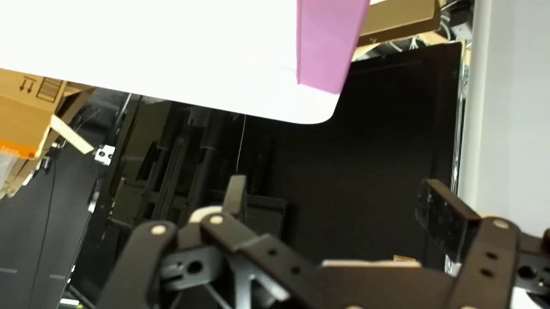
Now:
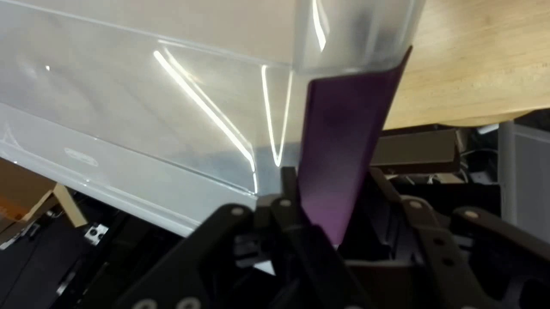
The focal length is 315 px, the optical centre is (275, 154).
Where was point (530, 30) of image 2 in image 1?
out of view
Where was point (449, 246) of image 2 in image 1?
on the gripper
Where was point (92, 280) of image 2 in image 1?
[116, 193]
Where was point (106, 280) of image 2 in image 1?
[128, 191]
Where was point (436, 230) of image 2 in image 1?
on the gripper
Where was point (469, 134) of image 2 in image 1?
out of view
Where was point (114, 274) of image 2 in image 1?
[133, 186]
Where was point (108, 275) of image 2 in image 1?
[129, 187]
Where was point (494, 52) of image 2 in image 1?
out of view
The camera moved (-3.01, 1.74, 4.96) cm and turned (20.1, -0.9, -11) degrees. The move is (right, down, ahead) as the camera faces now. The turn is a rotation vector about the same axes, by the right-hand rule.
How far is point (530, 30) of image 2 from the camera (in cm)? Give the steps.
Match in image 1: out of view, so can't triangulate
Depth by eye ≈ 23.0 cm
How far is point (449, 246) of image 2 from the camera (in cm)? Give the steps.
Match in image 1: it moves with the camera, so can't triangulate
Depth by eye ≈ 9.4 cm
